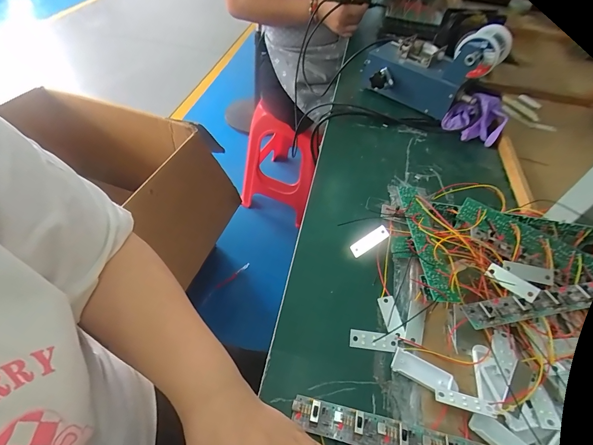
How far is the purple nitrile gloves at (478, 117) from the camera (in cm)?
51.3
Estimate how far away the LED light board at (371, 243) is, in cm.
37.2
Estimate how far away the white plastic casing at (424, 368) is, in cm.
28.9
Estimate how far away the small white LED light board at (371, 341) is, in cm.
31.0
